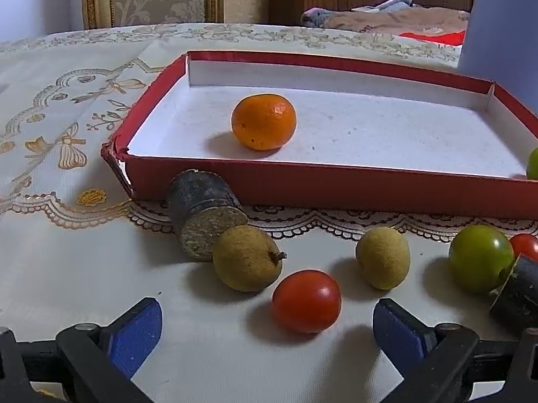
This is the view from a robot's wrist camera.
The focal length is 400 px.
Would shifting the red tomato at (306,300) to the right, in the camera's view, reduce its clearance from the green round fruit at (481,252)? yes
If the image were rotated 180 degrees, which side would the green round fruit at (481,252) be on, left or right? left
